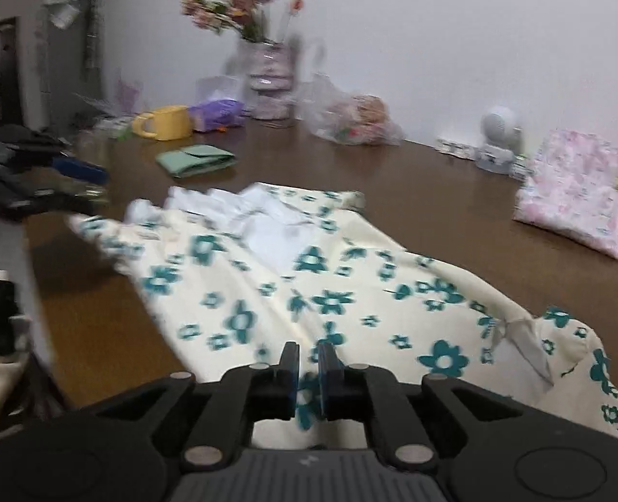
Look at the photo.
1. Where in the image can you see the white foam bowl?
There isn't a white foam bowl in this view.
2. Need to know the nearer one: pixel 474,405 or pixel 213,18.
pixel 474,405
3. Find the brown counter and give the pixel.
431,188
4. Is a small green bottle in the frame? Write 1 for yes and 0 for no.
0
